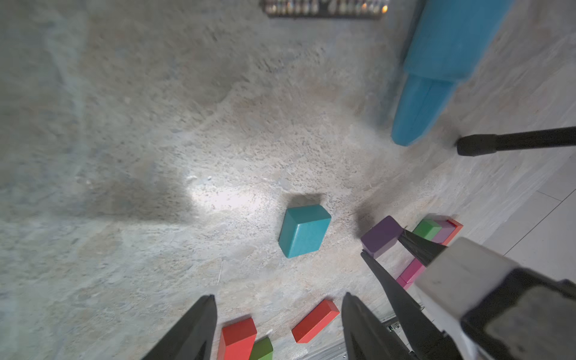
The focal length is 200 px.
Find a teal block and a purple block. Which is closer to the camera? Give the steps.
Teal block: at (303, 230), depth ≈ 13.1 cm
Purple block: at (382, 235), depth ≈ 18.1 cm
Compare the depths: 13.1 < 18.1
Answer: teal block
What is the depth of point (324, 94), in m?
0.10
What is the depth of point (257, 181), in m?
0.11
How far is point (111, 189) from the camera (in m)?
0.08
